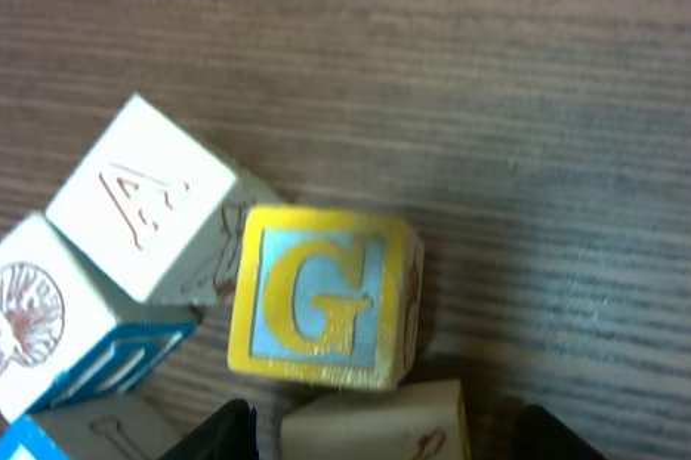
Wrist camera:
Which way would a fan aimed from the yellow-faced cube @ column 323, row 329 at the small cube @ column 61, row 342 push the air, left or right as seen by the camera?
left

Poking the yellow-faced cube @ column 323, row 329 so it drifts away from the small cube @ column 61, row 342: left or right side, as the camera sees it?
left

